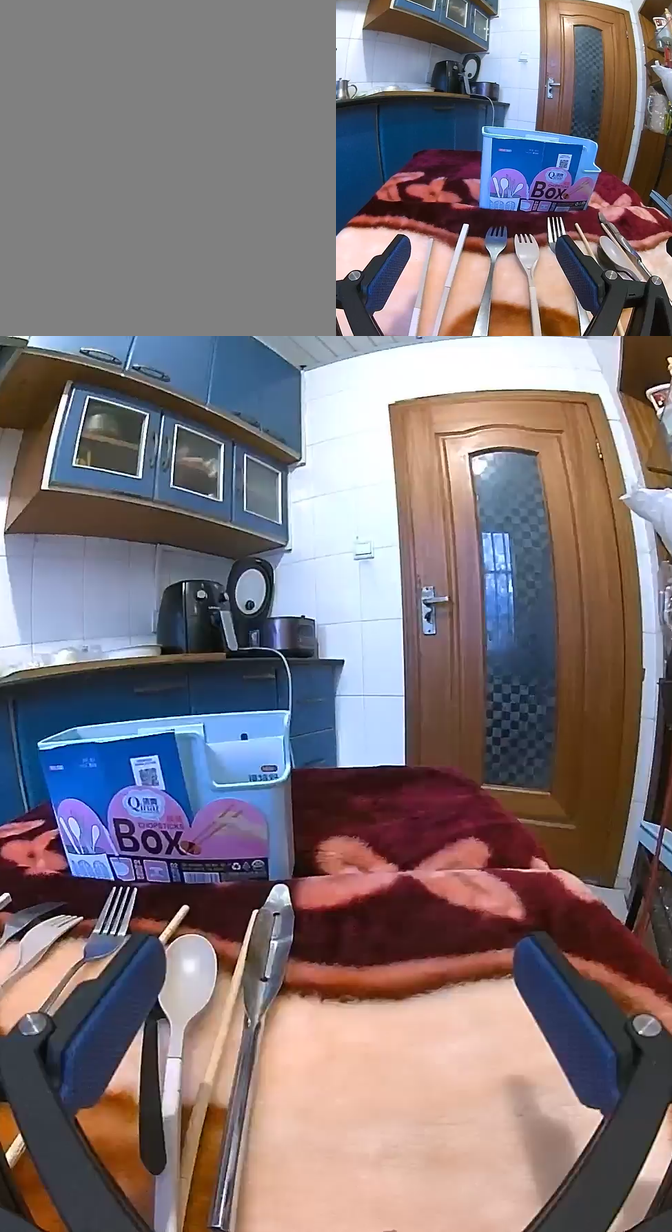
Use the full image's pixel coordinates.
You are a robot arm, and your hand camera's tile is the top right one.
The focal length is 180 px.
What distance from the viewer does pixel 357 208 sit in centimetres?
47.4

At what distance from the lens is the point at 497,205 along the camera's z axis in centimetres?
26.3

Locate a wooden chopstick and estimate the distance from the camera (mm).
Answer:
(585, 242), 197 mm

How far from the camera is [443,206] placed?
24.9 centimetres

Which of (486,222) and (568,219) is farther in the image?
(568,219)

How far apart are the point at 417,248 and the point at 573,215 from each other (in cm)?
22.3

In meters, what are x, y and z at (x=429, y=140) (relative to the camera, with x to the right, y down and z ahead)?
(-0.342, -0.136, 0.792)

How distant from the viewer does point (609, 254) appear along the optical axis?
175mm

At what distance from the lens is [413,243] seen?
0.171m

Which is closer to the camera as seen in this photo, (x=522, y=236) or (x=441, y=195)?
(x=522, y=236)

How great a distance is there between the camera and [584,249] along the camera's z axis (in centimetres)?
18.8

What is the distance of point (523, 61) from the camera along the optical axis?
1438mm

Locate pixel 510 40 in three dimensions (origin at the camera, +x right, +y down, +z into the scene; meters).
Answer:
(0.089, -1.196, 1.403)

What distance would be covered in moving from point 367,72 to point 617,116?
184.0 centimetres

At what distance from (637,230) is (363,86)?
1324 mm

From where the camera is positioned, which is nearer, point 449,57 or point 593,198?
point 593,198

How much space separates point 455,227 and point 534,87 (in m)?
1.525

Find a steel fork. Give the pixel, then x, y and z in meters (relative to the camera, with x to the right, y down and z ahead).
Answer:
(493, 257), at (-0.009, 0.090, 0.169)

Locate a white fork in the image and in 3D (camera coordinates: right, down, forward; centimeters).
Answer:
(527,257), at (2.6, 8.9, 16.8)

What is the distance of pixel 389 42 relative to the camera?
0.832 metres

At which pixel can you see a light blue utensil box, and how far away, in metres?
(536, 171), 0.239 metres
